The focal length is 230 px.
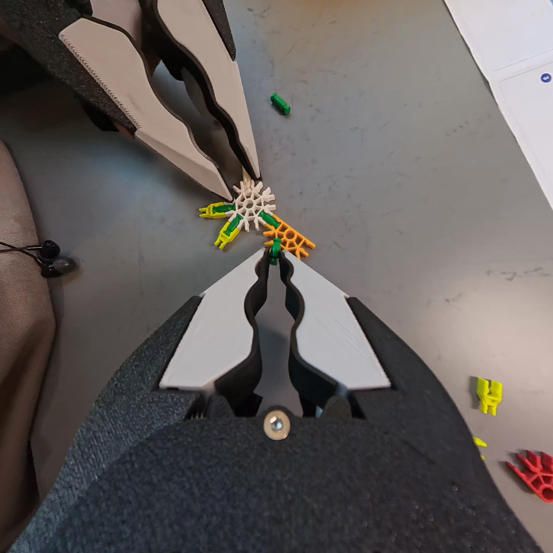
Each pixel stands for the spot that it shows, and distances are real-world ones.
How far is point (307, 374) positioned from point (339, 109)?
0.635ft

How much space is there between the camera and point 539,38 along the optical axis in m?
0.17

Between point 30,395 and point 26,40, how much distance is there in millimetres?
207

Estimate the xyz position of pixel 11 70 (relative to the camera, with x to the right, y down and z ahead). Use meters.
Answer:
(-0.226, -0.175, 0.197)

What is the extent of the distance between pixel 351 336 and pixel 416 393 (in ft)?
0.08

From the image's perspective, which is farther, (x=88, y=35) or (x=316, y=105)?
(x=316, y=105)

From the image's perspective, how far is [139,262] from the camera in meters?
0.18

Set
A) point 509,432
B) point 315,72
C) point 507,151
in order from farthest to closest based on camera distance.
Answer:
point 315,72, point 507,151, point 509,432

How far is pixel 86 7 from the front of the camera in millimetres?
102

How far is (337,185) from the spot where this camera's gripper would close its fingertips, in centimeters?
7.1

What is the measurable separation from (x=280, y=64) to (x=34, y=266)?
9.53 inches

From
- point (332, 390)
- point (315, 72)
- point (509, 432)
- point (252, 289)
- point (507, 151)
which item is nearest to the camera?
point (332, 390)

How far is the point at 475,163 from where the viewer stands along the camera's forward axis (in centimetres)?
16.2

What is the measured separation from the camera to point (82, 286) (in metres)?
0.18

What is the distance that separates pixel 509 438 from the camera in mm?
140

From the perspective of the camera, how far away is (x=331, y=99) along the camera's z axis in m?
0.18

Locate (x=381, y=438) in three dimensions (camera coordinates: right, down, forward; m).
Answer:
(0.022, 0.035, 0.050)

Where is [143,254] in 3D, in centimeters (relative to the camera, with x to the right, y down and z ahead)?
(-10.2, -1.7, 17.8)

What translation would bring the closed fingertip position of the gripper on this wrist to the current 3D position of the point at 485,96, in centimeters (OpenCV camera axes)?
(15.0, -11.4, 1.4)

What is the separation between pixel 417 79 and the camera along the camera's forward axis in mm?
173

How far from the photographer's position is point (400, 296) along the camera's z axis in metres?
0.16

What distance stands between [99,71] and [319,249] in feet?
0.49

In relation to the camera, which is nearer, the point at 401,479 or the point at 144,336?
the point at 401,479

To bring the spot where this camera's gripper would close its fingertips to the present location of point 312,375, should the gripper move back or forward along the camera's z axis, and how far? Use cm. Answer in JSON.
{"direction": "back", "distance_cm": 8.5}

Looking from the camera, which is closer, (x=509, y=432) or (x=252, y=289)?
(x=252, y=289)

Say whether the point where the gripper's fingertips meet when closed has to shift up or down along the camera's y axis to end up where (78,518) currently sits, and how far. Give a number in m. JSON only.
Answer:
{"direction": "down", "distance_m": 0.055}

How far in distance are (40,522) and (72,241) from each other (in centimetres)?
20.0
